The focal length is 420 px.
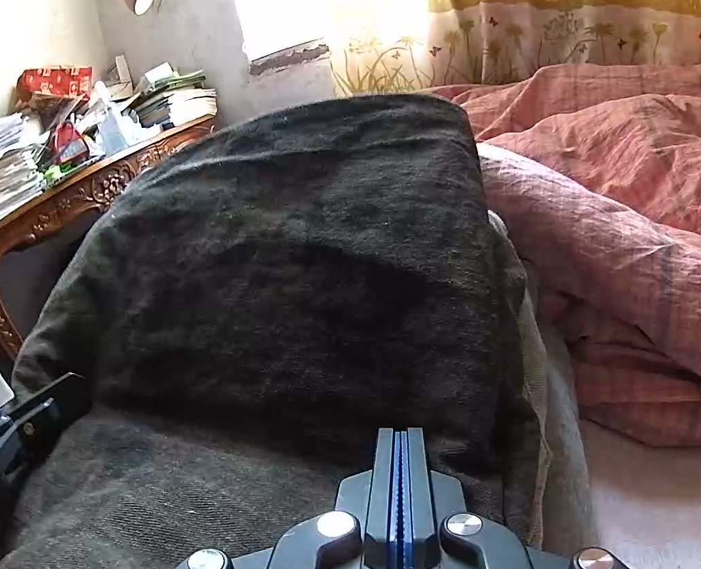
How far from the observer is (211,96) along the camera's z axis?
120.2 centimetres

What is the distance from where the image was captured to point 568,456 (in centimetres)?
15.9

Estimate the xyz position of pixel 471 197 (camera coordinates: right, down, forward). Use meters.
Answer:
(0.043, -0.032, 0.145)

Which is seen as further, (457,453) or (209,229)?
(209,229)

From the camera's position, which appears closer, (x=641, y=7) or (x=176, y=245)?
(x=176, y=245)

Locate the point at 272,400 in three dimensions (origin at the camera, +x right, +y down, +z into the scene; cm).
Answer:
(-2.5, 3.6, 12.6)

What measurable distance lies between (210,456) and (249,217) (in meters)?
0.093

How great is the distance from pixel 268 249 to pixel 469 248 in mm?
72

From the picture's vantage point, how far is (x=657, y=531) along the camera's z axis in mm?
152

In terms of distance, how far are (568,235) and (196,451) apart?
0.198 meters

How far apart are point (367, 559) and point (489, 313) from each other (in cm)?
7.6

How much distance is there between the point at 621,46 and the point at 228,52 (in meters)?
1.077

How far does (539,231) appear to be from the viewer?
20.8 cm

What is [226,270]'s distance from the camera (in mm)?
156

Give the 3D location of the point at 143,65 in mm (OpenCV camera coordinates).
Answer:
(-772, -810, 1249)

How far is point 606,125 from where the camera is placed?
365 millimetres

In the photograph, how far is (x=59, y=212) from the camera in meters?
0.784

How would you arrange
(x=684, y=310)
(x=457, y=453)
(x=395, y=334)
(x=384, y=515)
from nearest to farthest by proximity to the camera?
(x=384, y=515) → (x=457, y=453) → (x=395, y=334) → (x=684, y=310)

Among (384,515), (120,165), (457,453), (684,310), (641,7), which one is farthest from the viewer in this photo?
(120,165)

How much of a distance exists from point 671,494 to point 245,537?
0.755ft

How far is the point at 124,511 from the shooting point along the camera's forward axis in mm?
101

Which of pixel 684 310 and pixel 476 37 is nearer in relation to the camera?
pixel 684 310

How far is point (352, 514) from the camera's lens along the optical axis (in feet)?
0.247
